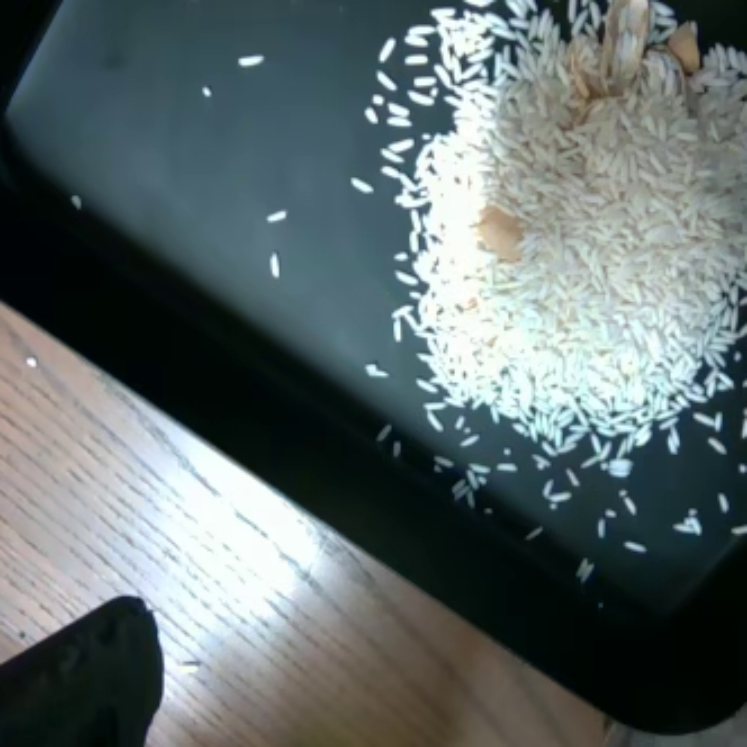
[request] For a straight-on approach to the black tray seen at (68,172), what lateral and vertical repositioning does the gripper need first?
1. 10.9cm right, 3.4cm up
2. 10.9cm left, 3.4cm down
3. 10.9cm left, 3.4cm up
4. 10.9cm right, 3.4cm down
[reply] 3. 10.9cm left, 3.4cm up
[request] Along the approach axis only, how far from the fingertips to the black tray seen at (68,172)?
1. 13.9cm
2. 66.4cm
3. 30.3cm
[reply] 1. 13.9cm
